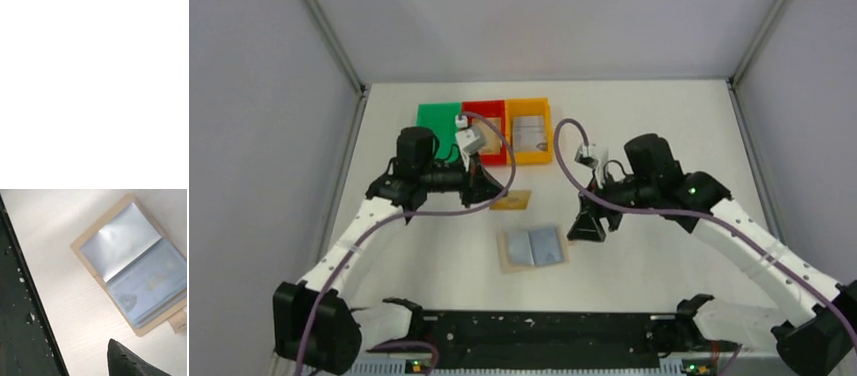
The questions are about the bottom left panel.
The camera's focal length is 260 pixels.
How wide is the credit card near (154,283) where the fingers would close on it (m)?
0.097
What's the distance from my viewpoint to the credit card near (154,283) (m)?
0.320
